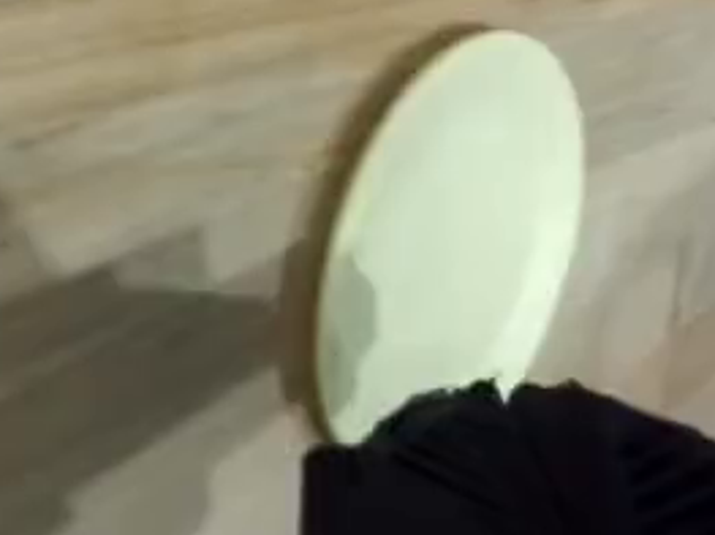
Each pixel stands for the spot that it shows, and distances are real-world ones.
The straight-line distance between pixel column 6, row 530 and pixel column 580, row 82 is 8 inches.
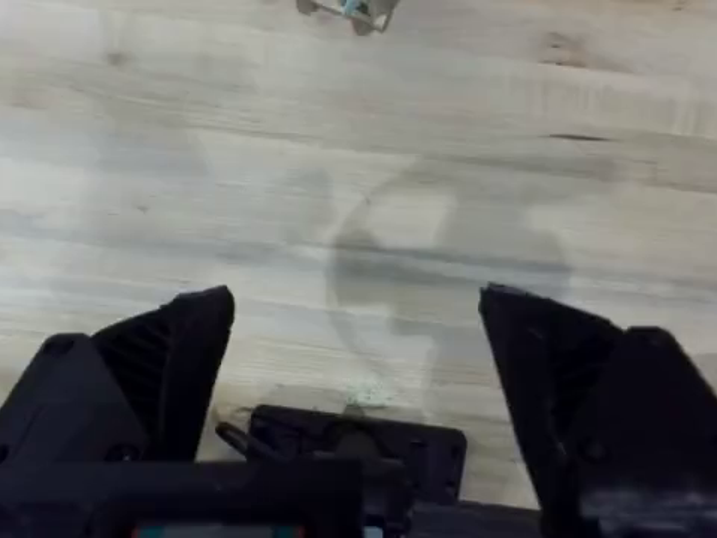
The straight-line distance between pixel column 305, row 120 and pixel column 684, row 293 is 15 inches.
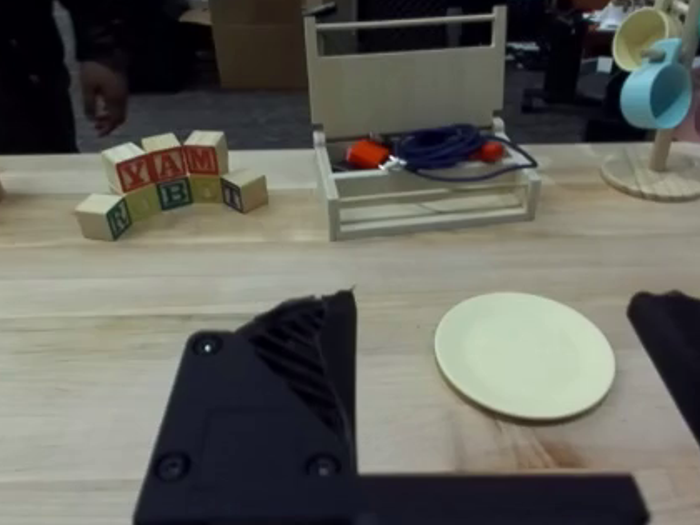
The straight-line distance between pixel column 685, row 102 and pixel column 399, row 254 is 11 inches.
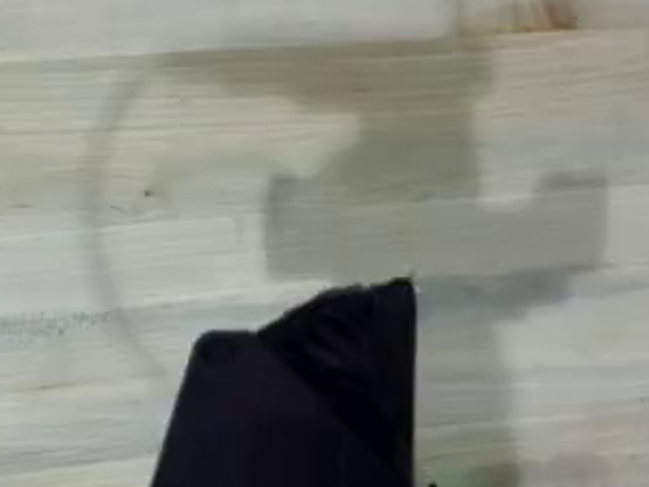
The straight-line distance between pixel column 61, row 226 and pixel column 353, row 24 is 8 inches.
